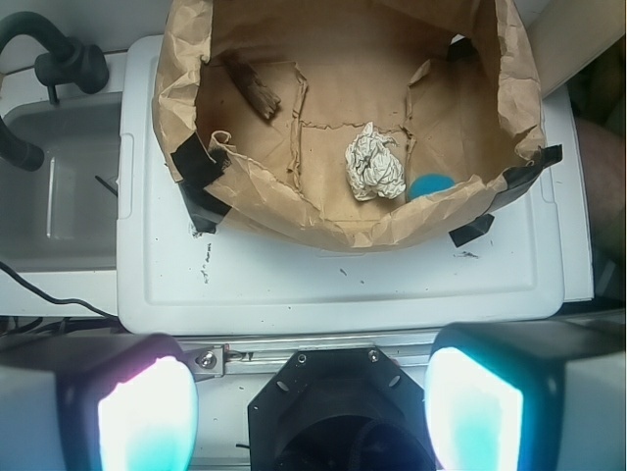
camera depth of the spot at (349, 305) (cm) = 28.3
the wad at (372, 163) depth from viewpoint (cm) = 26.6
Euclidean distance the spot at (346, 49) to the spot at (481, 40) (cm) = 12.1
